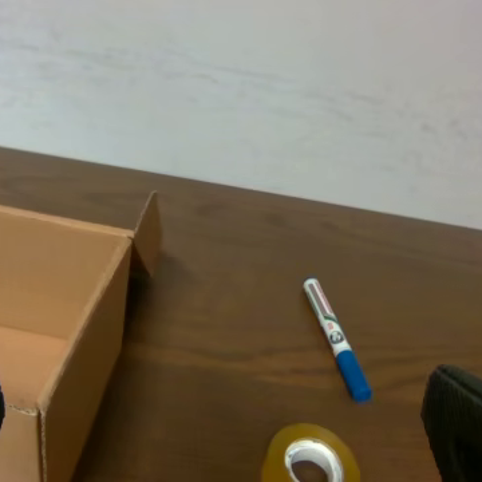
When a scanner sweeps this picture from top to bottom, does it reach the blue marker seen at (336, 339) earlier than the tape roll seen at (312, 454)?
yes
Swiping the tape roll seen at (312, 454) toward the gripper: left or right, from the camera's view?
left
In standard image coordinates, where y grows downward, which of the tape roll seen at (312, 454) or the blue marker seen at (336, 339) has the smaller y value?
the blue marker
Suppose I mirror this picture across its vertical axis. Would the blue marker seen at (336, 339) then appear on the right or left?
left
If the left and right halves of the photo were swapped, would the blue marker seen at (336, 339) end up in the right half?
no
